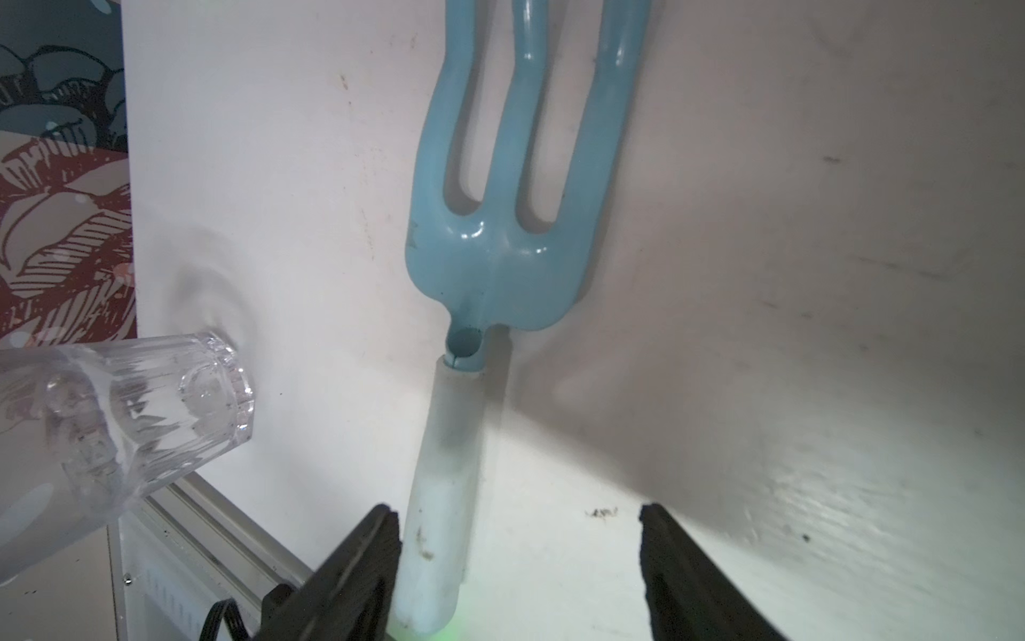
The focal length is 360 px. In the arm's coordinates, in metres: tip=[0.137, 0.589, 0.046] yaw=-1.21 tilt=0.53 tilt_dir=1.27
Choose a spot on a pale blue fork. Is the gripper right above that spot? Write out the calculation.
Pale blue fork: pixel (503, 274)
Spot straight below the gripper: (554, 459)
Offset right in the image: about -0.015 m
Offset up in the image: about 0.060 m
Image right, in the arm's axes = (cos(yaw), sin(yaw)) = (cos(-1.21), sin(-1.21)) = (0.353, -0.936)
Image up, in the arm's axes = (-sin(yaw), cos(yaw)) = (0.936, 0.353)
Move = offset right * image right + offset up * image up = -0.015 * (0.353, -0.936) + 0.060 * (0.936, 0.353) = (0.051, 0.035) m
Target = tip + move = (0.137, 0.589) + (0.051, 0.035) = (0.188, 0.624) m
Distance to move = sqrt(0.051^2 + 0.035^2) = 0.062 m
Lined up (within 0.02 m)? 0.062 >= 0.02, so no
